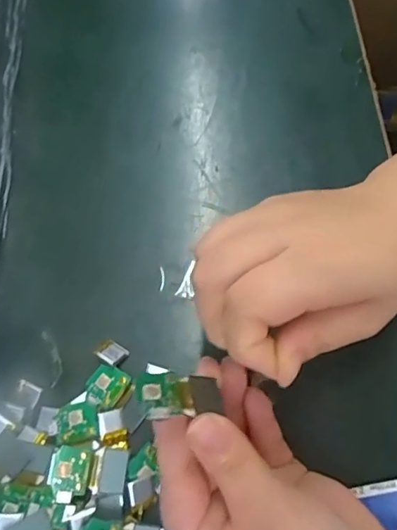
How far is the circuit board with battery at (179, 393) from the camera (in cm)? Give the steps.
Edges: (137, 396), (220, 390)
True span ~ 3.6 cm
Span in the image = sqrt((220 - 137)**2 + (396 - 390)**2) = 83 px
Focal length ~ 490 px
Distance from the camera = focal length * true span / span in the image = 490 * 3.6 / 83 = 21.3 cm
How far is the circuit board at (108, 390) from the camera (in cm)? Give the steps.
Edges: (126, 372), (98, 411)
True span ~ 2.8 cm
Span in the image = sqrt((126 - 98)**2 + (411 - 372)**2) = 48 px
Distance from the camera = focal length * true span / span in the image = 490 * 2.8 / 48 = 28.6 cm
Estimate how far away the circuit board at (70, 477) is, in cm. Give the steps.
Edges: (75, 445), (63, 504)
True span ~ 3.1 cm
Span in the image = sqrt((75 - 63)**2 + (504 - 445)**2) = 60 px
Distance from the camera = focal length * true span / span in the image = 490 * 3.1 / 60 = 25.3 cm
